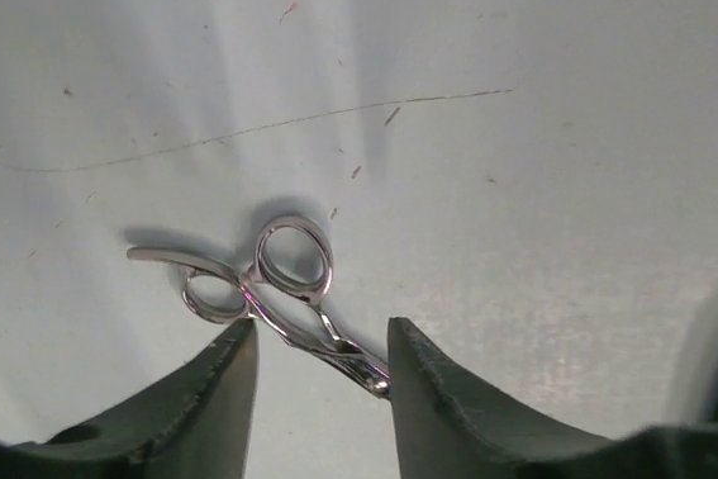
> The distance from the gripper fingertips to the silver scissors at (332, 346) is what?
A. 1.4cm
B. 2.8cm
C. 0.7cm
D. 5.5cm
D
